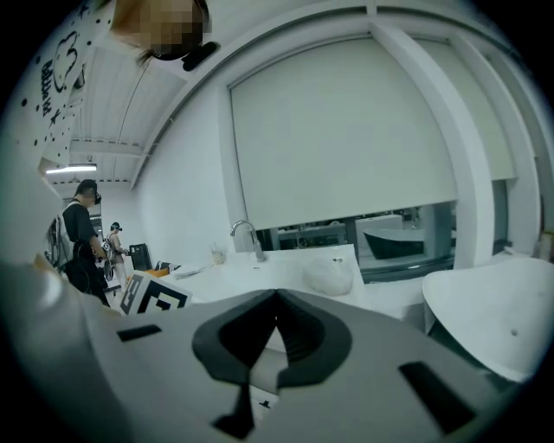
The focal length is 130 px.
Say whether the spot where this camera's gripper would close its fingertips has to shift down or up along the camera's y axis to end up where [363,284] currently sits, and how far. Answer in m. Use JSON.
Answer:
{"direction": "down", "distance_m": 0.120}

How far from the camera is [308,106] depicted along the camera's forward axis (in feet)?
2.396

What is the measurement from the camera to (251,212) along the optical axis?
103.0 cm

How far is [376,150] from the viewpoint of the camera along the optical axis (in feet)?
2.010

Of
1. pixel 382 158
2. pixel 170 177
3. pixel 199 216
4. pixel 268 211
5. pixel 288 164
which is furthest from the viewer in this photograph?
pixel 170 177

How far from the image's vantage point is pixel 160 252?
5.702ft

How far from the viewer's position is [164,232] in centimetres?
152.5

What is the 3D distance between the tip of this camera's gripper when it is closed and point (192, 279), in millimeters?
765

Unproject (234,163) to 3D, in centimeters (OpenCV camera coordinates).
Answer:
(-37.7, -50.4, 101.1)

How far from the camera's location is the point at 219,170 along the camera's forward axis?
90.2 cm

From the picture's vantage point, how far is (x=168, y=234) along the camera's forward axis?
1447mm

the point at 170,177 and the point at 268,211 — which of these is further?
the point at 170,177

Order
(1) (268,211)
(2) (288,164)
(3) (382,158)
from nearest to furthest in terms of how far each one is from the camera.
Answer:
(3) (382,158), (2) (288,164), (1) (268,211)

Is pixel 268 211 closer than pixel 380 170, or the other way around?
pixel 380 170

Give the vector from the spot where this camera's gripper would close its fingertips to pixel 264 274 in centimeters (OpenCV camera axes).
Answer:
(-6.2, 19.0, 49.1)

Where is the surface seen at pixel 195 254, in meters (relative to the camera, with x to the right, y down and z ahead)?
(-0.847, 0.314, 1.174)

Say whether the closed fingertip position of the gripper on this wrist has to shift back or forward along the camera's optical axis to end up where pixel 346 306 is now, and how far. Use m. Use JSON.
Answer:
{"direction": "back", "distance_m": 0.038}

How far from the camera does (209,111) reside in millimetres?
903

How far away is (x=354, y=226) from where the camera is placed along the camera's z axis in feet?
2.516

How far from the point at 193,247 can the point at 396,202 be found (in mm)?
1688

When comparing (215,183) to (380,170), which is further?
(215,183)

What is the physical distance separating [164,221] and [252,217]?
4.677 feet

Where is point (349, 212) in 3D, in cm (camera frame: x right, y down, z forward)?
(42.4, -6.9, 73.2)

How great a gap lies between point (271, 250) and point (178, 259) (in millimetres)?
1200

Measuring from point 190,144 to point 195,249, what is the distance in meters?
1.063

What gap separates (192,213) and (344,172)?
50.98 inches

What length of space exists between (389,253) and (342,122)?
1291 mm
